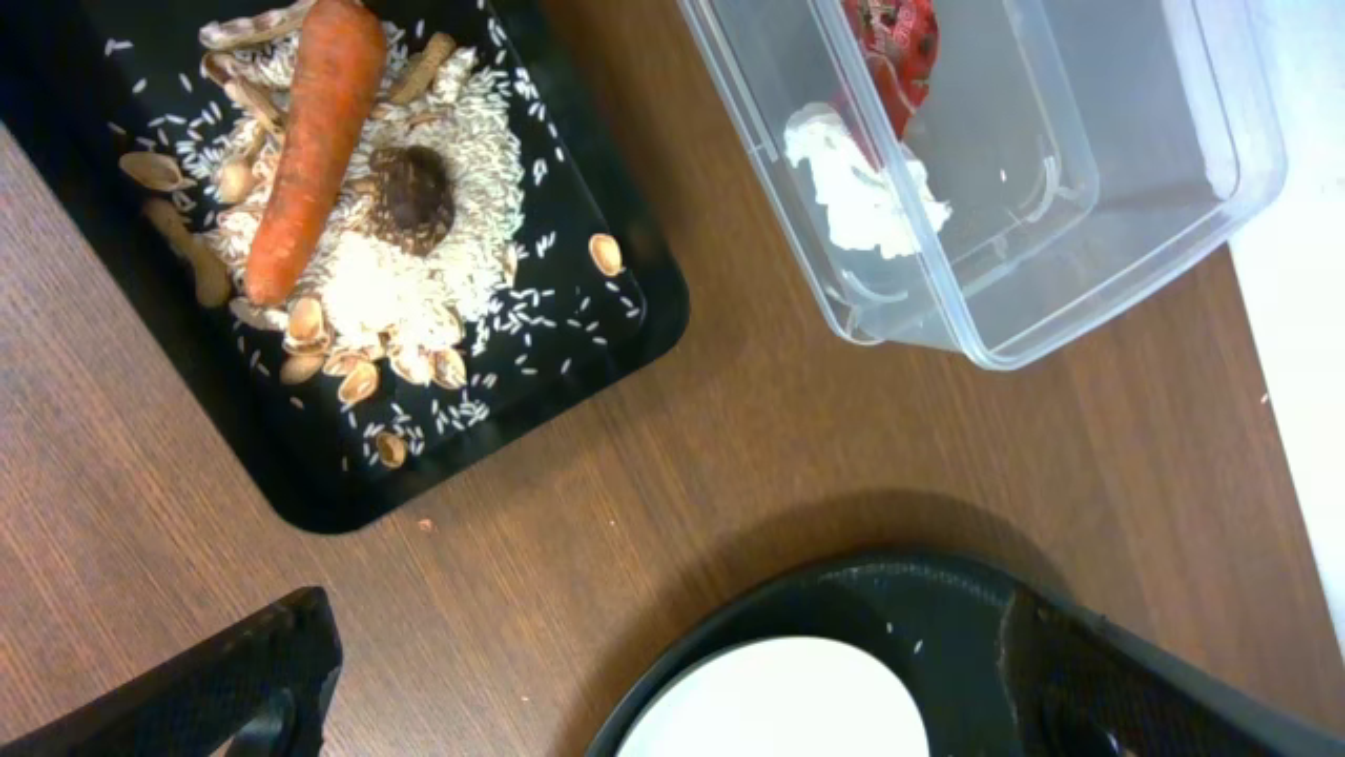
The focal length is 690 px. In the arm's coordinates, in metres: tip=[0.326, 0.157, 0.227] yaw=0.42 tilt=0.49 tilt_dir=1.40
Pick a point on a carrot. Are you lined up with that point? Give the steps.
Carrot: at (343, 45)
Where the gripper would land: (534, 428)
Offset right in the image: about -0.073 m
Offset up in the image: about 0.150 m
Image right, in the arm's axes = (cos(yaw), sin(yaw)) = (cos(0.42), sin(0.42)) = (0.913, 0.408)
Image up, in the arm's axes = (-sin(yaw), cos(yaw)) = (-0.408, 0.913)
Move = offset right * image right + offset up * image up = -0.073 * (0.913, 0.408) + 0.150 * (-0.408, 0.913) = (-0.128, 0.107) m
Goal = tip + move = (0.326, 0.157) + (-0.128, 0.107) = (0.198, 0.264) m
Length of the move = sqrt((-0.128)^2 + 0.107^2) = 0.167 m
Lined up (within 0.02 m)? 0.167 >= 0.02, so no
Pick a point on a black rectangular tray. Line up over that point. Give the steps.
Black rectangular tray: at (328, 493)
Where the gripper would land: (534, 428)
Offset right in the image: about -0.087 m
Offset up in the image: about -0.028 m
Image right, in the arm's axes = (cos(yaw), sin(yaw)) = (cos(0.42), sin(0.42)) = (0.913, 0.408)
Image up, in the arm's axes = (-sin(yaw), cos(yaw)) = (-0.408, 0.913)
Move = offset right * image right + offset up * image up = -0.087 * (0.913, 0.408) + (-0.028) * (-0.408, 0.913) = (-0.068, -0.061) m
Goal = tip + move = (0.326, 0.157) + (-0.068, -0.061) = (0.258, 0.096) m
Length of the move = sqrt((-0.068)^2 + (-0.061)^2) = 0.091 m
Already lined up (within 0.02 m)? 0.091 >= 0.02, so no
